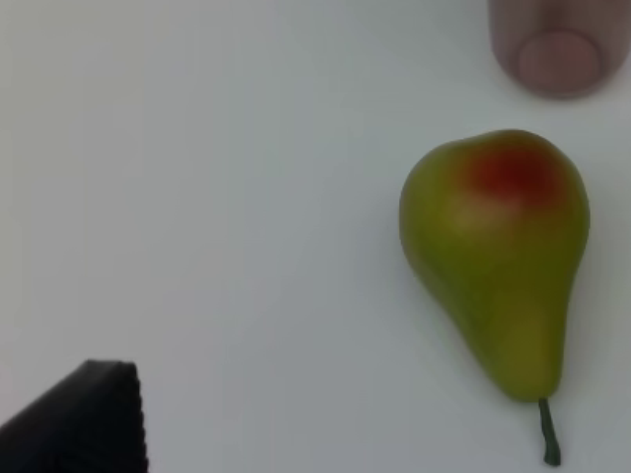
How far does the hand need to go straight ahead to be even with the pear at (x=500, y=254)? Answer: about 19.1 cm
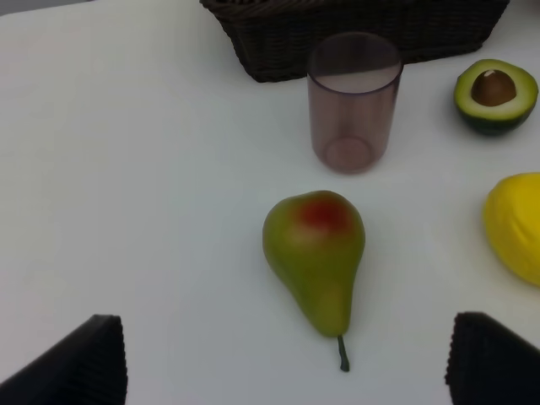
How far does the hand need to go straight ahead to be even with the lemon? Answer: about 20.8 cm
